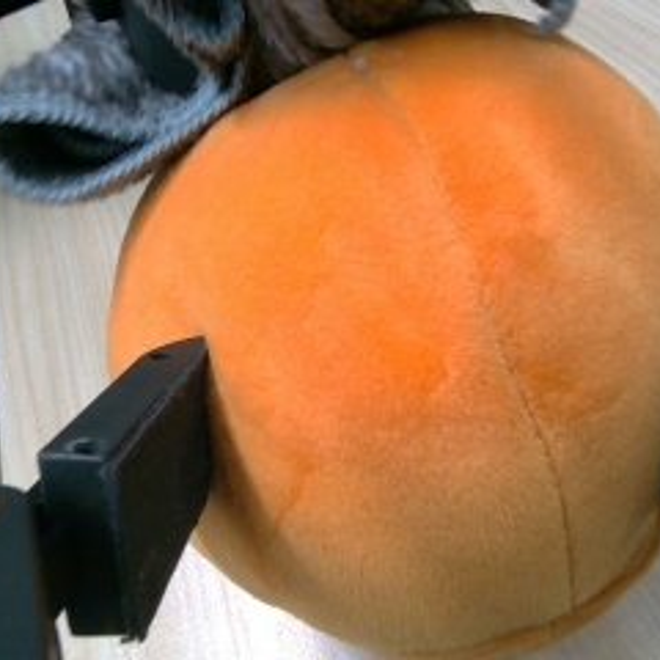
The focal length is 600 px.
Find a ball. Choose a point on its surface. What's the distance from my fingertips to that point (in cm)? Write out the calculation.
Where the fingertips would meet: at (421, 365), depth: about 11.2 cm
Ball: at (424, 331), depth: about 7.1 cm
Ahead = object depth - fingertip depth = 7.1 - 11.2 = -4.1 cm
Right of the fingertips: about -0.3 cm
Down from the fingertips: about -0.6 cm
Straight-line distance = sqrt(ahead^2 + right^2 + down^2) = sqrt((-4.1)^2 + (-0.3)^2 + (-0.6)^2) = 4.2 cm
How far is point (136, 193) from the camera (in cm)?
25.8
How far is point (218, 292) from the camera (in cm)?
8.2
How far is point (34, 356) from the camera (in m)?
0.214
